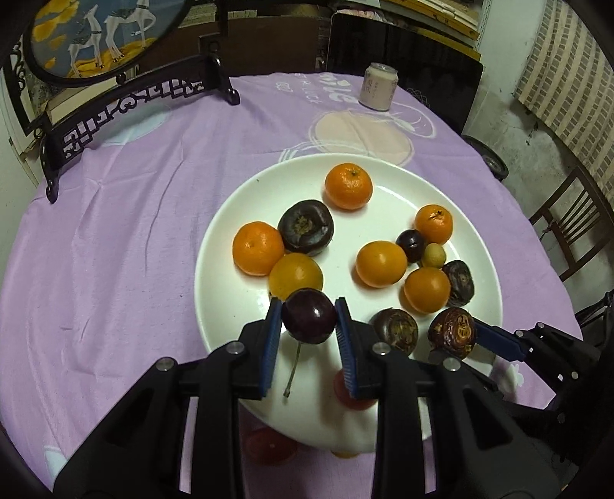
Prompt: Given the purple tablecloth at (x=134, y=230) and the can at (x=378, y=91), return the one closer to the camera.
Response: The purple tablecloth

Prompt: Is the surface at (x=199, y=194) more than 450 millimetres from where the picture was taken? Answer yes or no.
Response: No

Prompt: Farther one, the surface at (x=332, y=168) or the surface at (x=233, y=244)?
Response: The surface at (x=332, y=168)

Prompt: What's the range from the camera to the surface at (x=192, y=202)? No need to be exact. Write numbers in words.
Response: Two hundred seventeen millimetres

